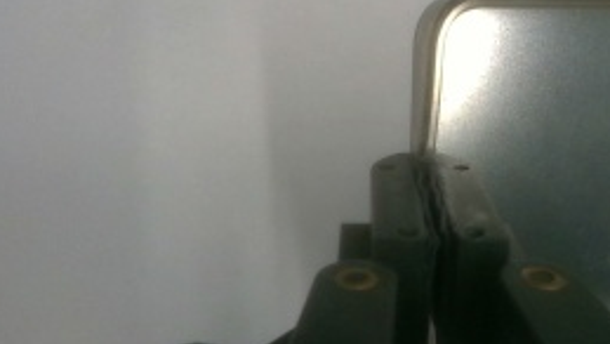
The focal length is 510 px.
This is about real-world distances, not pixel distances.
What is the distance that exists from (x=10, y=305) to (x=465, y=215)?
13.1 centimetres

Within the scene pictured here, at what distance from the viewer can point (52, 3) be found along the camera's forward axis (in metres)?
0.17

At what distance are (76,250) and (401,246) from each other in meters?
0.11

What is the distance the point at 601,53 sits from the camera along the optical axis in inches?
4.01

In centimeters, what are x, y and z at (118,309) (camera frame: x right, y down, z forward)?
(-5.2, 3.9, 15.3)

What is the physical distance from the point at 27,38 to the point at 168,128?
0.161ft

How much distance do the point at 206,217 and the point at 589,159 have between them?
10.8 centimetres

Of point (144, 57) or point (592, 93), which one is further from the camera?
point (144, 57)

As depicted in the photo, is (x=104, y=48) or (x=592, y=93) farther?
(x=104, y=48)

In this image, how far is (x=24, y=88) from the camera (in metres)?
0.16

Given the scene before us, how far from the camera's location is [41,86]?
162 millimetres

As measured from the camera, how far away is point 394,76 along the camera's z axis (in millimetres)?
174

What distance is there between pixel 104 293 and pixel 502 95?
12.1 centimetres

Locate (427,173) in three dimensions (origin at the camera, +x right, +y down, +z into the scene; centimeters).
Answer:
(2.3, 0.0, 9.4)

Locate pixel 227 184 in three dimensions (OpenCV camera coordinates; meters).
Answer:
(-0.023, 0.004, 0.162)

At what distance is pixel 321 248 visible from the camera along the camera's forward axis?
0.528 feet

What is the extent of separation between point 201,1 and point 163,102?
36mm

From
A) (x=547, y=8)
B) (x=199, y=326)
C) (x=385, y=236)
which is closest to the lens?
(x=385, y=236)

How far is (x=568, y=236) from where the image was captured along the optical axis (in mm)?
117

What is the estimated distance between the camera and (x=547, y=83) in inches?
4.02

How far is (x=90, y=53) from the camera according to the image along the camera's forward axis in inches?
6.49

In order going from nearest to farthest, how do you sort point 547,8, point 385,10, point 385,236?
point 385,236
point 547,8
point 385,10

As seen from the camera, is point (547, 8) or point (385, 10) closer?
point (547, 8)
